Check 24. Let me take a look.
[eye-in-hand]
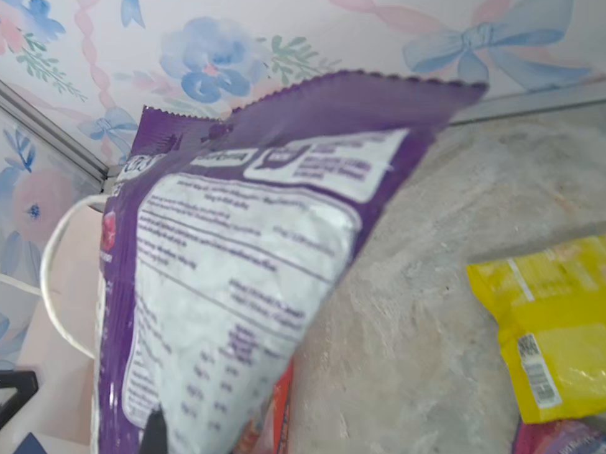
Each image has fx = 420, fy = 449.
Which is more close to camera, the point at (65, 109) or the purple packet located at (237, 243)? the purple packet located at (237, 243)
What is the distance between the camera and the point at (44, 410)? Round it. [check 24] 11 in
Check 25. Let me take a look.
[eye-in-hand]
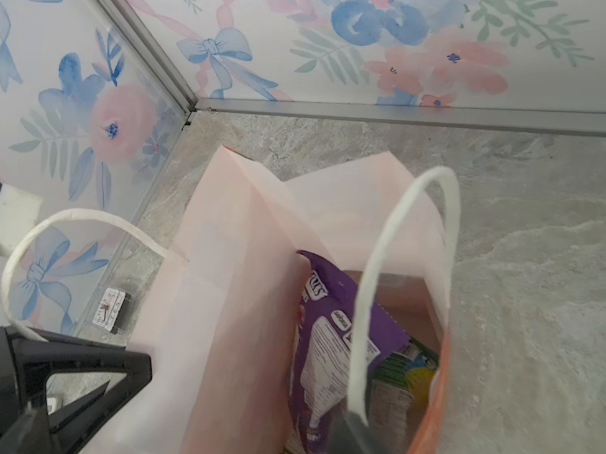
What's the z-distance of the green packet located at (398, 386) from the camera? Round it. 14 in
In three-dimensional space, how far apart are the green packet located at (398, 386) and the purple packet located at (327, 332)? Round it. 3 in
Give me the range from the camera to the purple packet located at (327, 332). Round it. 13 in
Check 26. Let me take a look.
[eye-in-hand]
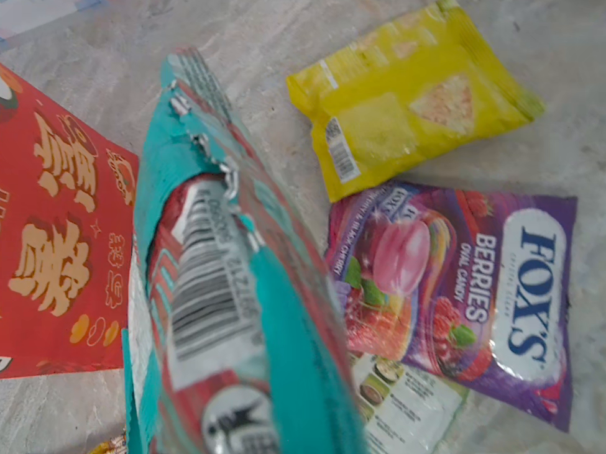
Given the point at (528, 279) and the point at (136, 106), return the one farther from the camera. the point at (136, 106)
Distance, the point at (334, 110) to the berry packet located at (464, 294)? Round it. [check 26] 6 in
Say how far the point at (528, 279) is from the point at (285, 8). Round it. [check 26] 12 in
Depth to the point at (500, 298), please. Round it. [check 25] 18 in
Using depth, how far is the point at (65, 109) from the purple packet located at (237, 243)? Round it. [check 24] 30 in
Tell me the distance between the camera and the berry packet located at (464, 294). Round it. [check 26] 12 in
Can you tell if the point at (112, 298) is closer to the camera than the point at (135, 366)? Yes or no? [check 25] no
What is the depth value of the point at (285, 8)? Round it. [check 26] 17 in
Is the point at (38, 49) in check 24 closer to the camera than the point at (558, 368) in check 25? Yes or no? no
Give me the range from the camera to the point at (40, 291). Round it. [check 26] 10 in
